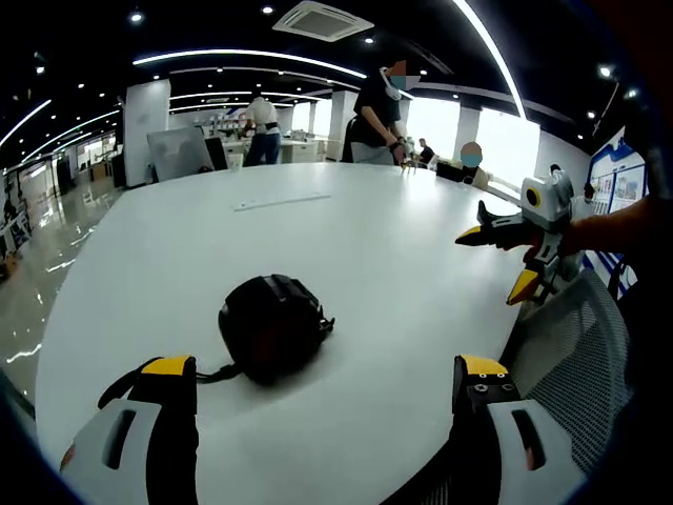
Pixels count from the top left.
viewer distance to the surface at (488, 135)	141in.
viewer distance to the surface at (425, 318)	11in.
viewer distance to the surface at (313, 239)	17in.
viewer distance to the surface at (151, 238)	14in.
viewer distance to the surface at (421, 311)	11in.
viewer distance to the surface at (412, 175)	53in.
